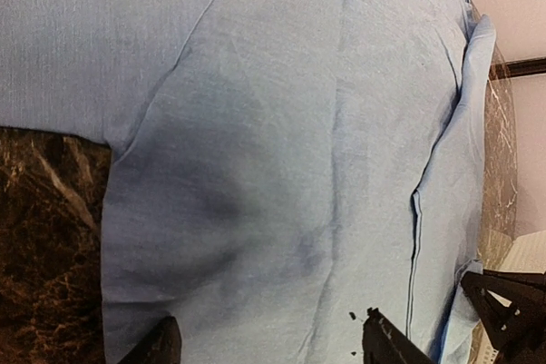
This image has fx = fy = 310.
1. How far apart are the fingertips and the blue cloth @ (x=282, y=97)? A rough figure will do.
Approx. 9 centimeters.
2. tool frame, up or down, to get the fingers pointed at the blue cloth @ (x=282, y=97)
Up.
